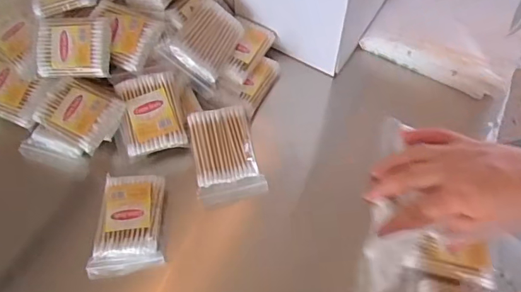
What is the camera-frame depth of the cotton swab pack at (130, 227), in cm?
39.6
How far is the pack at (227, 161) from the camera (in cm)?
42.3
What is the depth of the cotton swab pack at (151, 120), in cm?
42.4
